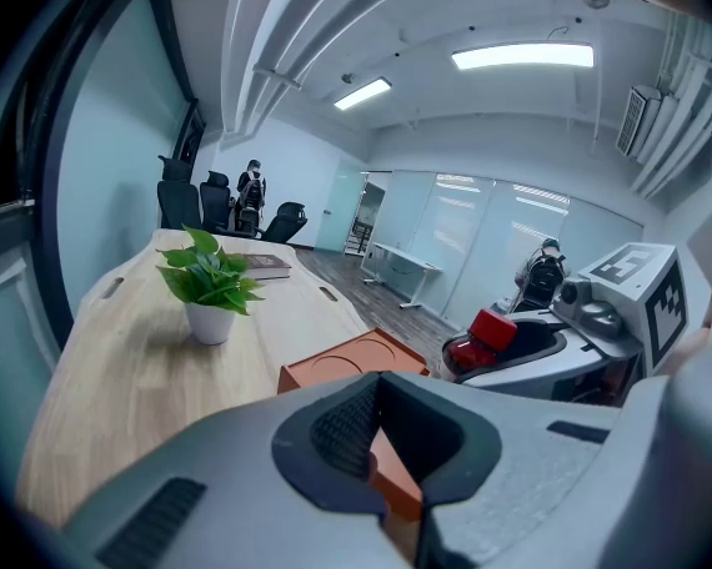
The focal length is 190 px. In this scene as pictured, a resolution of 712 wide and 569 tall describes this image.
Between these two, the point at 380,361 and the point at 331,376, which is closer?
the point at 331,376

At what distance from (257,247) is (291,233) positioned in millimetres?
798

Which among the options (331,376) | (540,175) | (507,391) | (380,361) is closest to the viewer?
(507,391)

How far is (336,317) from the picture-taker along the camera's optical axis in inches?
22.64

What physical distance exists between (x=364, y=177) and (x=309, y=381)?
4.995 m

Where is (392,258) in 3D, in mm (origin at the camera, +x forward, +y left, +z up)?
(3486, -691, 485)

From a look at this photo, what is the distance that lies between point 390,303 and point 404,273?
702mm

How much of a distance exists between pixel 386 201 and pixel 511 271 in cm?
281.9

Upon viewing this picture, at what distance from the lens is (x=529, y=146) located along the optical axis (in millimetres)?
1691

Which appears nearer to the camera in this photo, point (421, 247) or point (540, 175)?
point (540, 175)

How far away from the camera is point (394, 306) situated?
2.884 meters

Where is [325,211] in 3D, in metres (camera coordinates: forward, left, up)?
(4.233, 0.731, 1.699)

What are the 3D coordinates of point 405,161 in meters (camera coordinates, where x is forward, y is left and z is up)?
(3.457, -0.993, 2.603)

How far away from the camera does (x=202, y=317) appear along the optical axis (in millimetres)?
282

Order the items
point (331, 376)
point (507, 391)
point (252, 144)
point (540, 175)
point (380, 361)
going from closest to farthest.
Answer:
point (507, 391)
point (331, 376)
point (380, 361)
point (540, 175)
point (252, 144)

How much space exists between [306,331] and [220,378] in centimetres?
22.8

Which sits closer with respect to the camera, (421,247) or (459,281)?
(459,281)

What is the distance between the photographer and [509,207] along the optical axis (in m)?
2.073

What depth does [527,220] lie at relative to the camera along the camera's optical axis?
1.884 m

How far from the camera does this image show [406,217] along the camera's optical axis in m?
3.449

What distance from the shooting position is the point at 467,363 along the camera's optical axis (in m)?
0.115

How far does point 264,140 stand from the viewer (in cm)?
300.4

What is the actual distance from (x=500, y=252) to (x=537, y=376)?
2901mm
